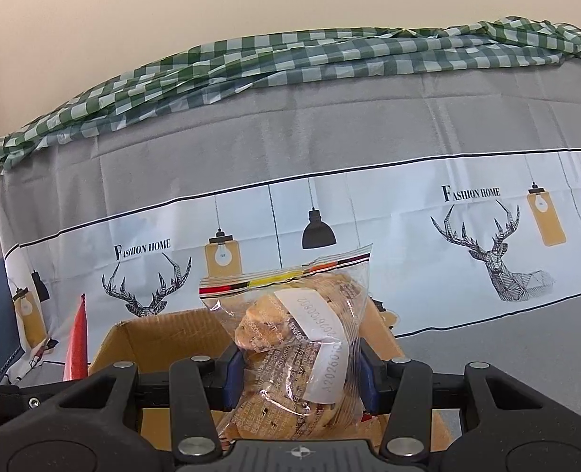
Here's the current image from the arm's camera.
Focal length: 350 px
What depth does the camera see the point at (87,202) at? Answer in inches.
24.0

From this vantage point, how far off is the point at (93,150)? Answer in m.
0.603

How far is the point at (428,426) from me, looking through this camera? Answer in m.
0.059

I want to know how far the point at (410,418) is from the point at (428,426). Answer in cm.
0.5

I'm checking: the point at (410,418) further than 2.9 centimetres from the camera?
Yep.

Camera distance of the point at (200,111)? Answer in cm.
60.0

